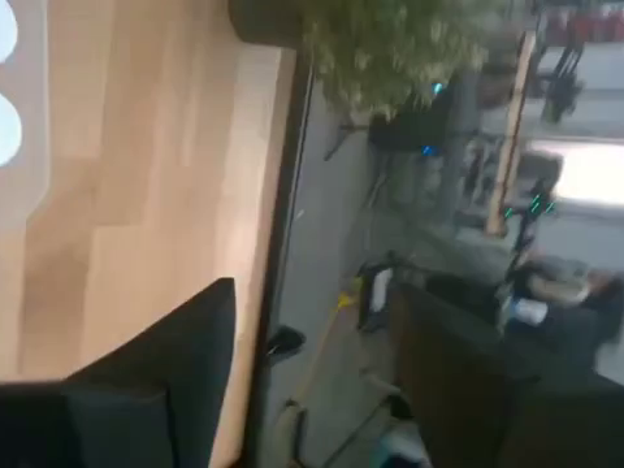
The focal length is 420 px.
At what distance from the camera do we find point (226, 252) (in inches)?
16.96

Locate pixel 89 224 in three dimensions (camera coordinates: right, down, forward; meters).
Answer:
(-0.160, -0.007, 0.289)

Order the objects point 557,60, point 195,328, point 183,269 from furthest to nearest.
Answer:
point 557,60 → point 183,269 → point 195,328

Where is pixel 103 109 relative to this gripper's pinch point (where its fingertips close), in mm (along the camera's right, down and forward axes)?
(-147, -105, 172)

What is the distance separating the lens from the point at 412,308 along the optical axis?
0.094m

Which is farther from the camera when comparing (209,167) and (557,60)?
(557,60)

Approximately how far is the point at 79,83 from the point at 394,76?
218mm

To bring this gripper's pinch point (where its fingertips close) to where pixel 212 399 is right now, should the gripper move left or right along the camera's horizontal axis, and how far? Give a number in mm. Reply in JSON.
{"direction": "left", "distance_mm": 20}

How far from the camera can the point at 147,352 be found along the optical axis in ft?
0.210

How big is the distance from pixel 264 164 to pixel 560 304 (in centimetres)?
297.2

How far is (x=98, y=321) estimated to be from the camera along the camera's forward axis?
12.24 inches

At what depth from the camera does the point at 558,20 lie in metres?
2.269

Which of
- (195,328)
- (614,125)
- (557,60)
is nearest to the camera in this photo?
(195,328)

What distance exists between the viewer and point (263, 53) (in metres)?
0.419

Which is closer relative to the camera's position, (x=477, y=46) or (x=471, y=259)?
(x=477, y=46)

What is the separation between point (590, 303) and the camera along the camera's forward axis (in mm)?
2837

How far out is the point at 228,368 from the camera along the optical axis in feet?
0.306

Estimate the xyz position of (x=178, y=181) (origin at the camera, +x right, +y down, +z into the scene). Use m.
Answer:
(-0.115, -0.045, 0.355)

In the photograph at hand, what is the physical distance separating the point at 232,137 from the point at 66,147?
16.7 cm

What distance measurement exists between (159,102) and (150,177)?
0.060 m

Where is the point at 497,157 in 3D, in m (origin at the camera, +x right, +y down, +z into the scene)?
(1.055, -0.436, 2.507)

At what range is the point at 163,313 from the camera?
37.0cm

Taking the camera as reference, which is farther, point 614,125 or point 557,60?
point 614,125

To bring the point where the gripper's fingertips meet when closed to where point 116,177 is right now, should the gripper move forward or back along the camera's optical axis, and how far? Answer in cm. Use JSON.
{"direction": "forward", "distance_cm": 19.1}

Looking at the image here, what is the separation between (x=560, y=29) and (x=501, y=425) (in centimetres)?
276.4

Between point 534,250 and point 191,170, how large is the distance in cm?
292.6

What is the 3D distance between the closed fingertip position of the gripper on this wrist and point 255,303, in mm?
397
